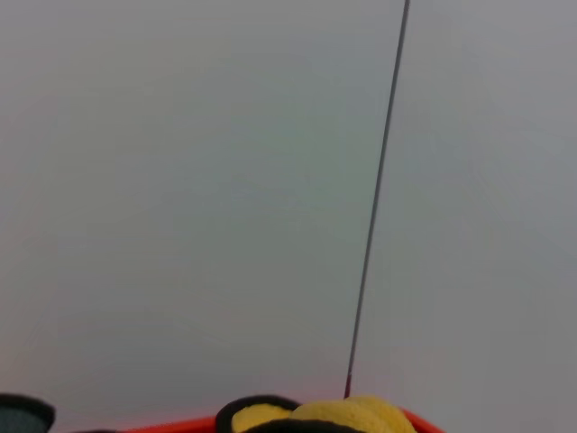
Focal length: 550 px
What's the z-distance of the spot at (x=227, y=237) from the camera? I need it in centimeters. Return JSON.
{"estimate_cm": 32.8}

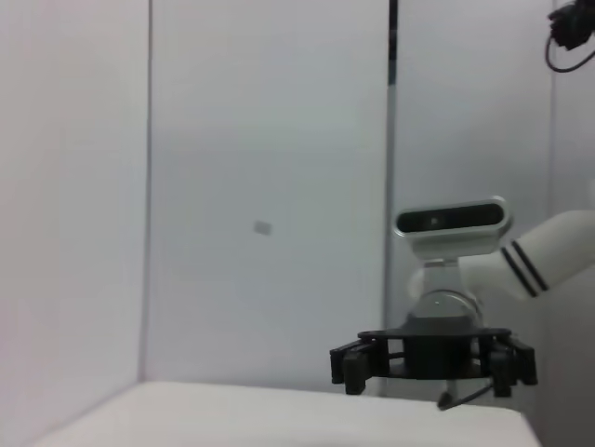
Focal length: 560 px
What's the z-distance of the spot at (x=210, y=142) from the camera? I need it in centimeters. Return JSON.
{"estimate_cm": 85.8}

